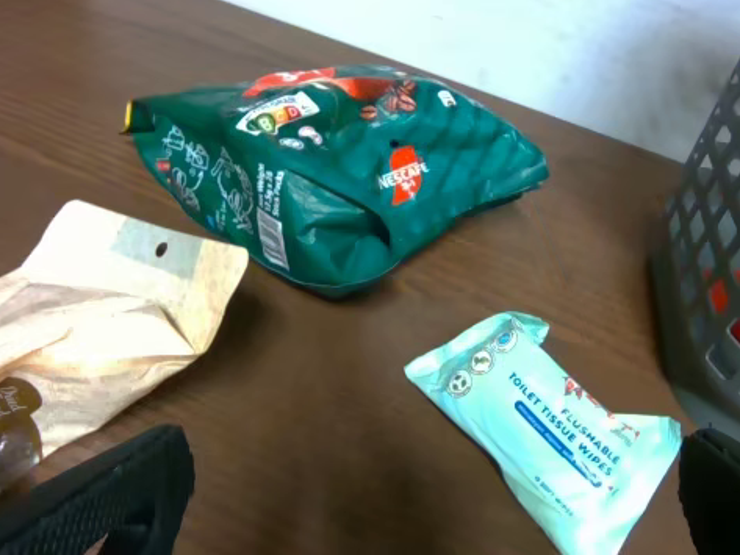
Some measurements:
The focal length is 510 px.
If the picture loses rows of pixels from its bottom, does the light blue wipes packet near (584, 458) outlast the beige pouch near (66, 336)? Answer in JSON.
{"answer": "no"}
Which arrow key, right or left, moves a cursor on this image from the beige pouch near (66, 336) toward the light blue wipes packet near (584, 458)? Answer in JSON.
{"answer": "right"}
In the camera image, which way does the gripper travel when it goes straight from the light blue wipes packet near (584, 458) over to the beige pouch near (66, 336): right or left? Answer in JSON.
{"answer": "left"}
